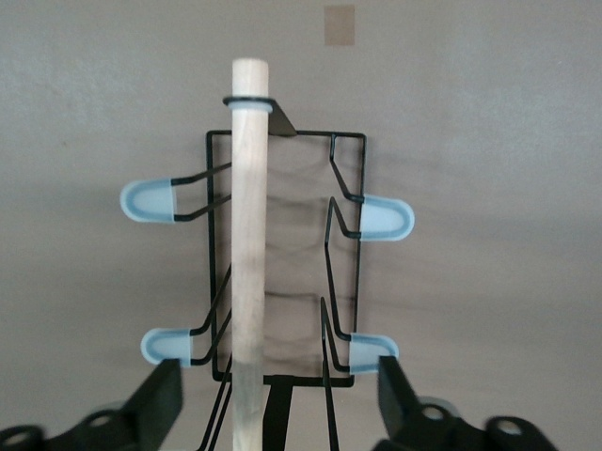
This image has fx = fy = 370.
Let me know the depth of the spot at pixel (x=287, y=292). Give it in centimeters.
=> Roughly 33.1 cm
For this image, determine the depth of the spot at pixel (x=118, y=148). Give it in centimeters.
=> Roughly 31.3 cm
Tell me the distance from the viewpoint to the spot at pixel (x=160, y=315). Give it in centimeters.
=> Roughly 34.1 cm
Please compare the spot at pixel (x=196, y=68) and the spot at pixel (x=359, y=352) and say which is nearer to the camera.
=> The spot at pixel (x=359, y=352)
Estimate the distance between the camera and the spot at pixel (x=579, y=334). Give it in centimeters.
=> Roughly 32.7 cm
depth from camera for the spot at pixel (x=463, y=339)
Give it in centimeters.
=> Roughly 33.3 cm
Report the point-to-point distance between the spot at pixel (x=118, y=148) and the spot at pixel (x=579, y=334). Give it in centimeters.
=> Roughly 44.3 cm
